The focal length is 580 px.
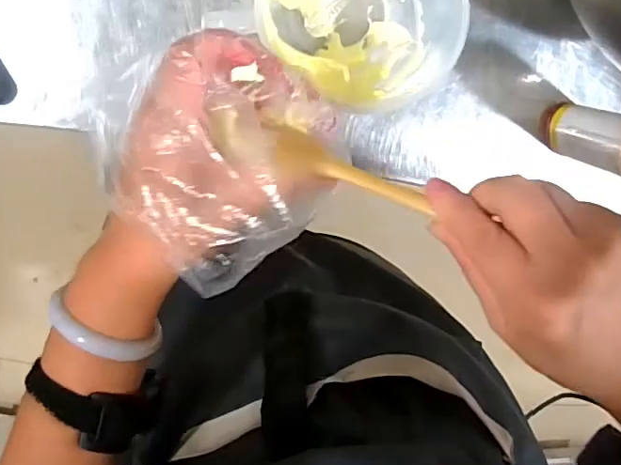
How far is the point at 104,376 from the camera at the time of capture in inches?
11.33

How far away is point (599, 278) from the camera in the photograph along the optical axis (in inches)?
7.96

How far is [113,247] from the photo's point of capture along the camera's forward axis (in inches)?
11.07

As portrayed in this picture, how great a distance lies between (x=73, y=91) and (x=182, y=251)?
18.1cm

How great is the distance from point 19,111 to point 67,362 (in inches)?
7.19

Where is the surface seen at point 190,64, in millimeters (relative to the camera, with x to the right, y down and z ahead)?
(-51, -71, 233)

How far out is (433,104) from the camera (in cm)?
41.3

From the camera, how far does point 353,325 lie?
416 millimetres

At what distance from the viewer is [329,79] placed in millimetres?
351

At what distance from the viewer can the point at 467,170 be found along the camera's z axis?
42.9 cm

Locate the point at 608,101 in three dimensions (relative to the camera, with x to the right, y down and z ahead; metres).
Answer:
(0.253, -0.117, 0.441)

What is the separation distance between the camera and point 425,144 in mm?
419

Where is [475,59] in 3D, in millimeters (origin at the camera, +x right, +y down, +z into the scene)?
(122, -131, 409)

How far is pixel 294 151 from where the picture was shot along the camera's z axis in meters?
0.275
